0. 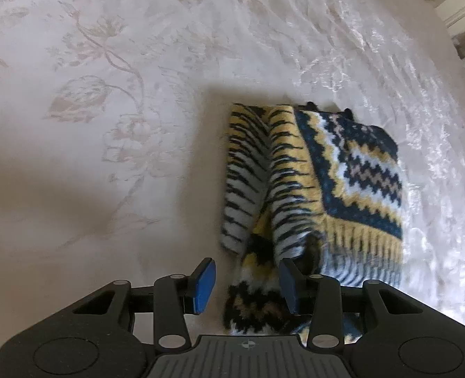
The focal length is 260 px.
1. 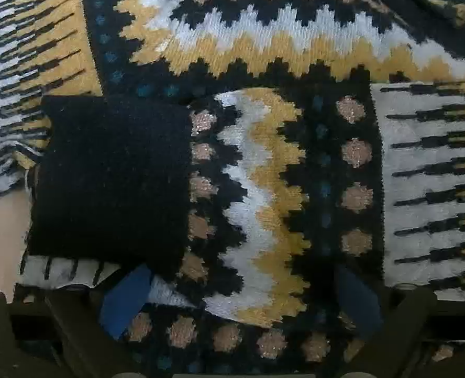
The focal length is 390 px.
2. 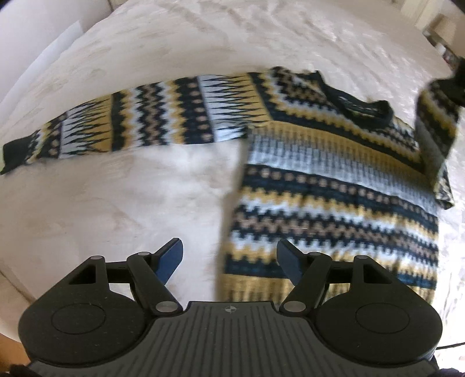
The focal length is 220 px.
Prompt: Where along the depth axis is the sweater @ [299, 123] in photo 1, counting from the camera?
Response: 14.7 cm from the camera.

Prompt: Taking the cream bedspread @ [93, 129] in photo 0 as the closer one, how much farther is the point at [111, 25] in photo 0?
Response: Close to 3.1 cm.

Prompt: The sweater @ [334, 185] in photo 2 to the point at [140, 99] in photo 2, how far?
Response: 30.5 cm or so.

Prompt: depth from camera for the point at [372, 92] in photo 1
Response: 14.8 cm, roughly.

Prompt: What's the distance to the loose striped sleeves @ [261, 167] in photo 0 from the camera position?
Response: Roughly 23.9 cm from the viewpoint.

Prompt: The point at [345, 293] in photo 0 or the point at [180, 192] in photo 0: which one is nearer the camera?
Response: Pretty sure it's the point at [345, 293] in photo 0.

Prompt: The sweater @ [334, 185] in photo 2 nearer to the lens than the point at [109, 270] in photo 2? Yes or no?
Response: no

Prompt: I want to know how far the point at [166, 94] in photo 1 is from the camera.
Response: About 15.6 cm.

